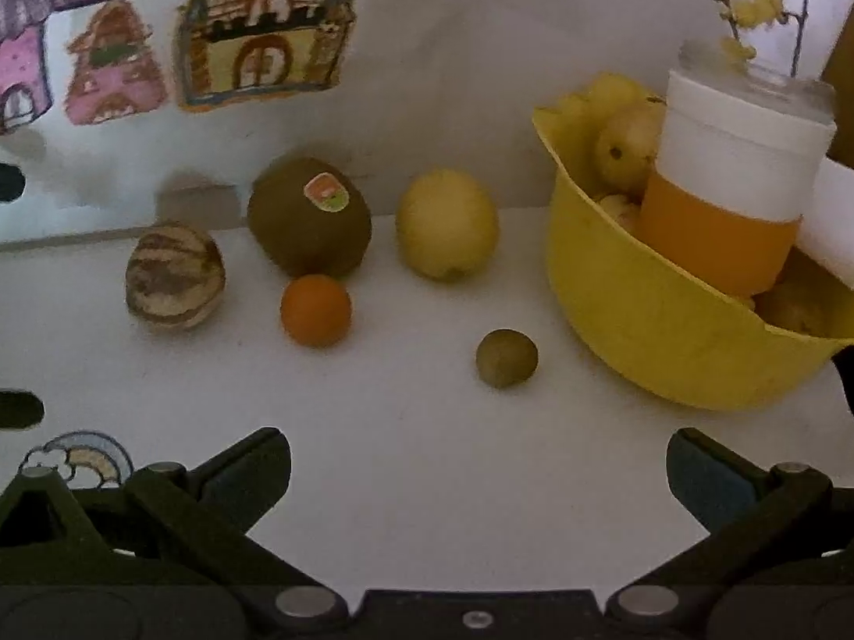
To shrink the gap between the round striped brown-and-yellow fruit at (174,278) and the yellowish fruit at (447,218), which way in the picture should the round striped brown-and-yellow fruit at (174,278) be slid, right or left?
right
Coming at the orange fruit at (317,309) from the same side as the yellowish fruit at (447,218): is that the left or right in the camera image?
right
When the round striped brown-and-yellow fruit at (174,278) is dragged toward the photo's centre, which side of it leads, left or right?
right
